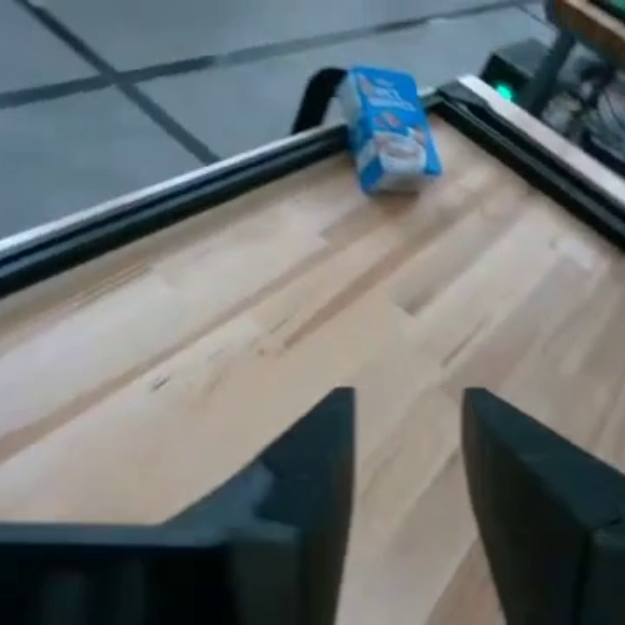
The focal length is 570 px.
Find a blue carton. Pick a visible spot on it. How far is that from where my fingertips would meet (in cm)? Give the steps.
Where the fingertips would meet: at (416, 415), depth ≈ 11.0 cm
Blue carton: at (393, 150), depth ≈ 54.8 cm
Forward = object depth − fingertip depth = 54.8 − 11.0 = 43.8 cm
Right of the fingertips ≈ 1.8 cm
Down from the fingertips ≈ -18.2 cm
Distance = √(forward² + right² + down²) = √(43.8² + 1.8² + (-18.2)²) = 47.5 cm
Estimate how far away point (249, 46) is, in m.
2.587
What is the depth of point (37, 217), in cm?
151.4
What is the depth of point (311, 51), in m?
2.774
